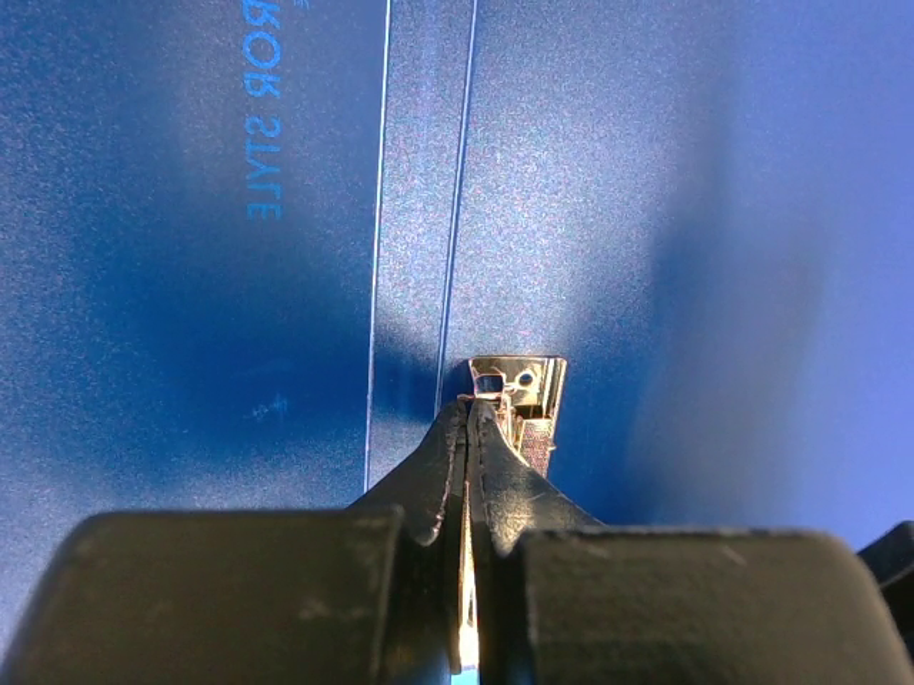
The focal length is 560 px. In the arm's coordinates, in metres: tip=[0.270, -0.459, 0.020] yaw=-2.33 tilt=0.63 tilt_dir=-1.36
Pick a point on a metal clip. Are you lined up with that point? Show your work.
Metal clip: pixel (524, 386)
Spot straight below the gripper: (467, 415)
Gap right in the picture ≈ 0.016 m
Gap up in the picture ≈ 0.007 m
Picture right, in the arm's axes = (cos(yaw), sin(yaw)) = (cos(-2.33), sin(-2.33)) = (-0.688, -0.725)
Picture up, in the arm's axes = (-sin(yaw), cos(yaw)) = (0.725, -0.688)
Move = gap right * picture right + gap up * picture up = 0.016 * (-0.688, -0.725) + 0.007 * (0.725, -0.688) = (-0.006, -0.016) m
Target = tip + move = (0.270, -0.459) + (-0.006, -0.016) = (0.264, -0.475) m
Distance to move = sqrt((-0.006)^2 + (-0.016)^2) = 0.017 m
Lined up (within 0.02 m)? 0.017 < 0.02, so yes
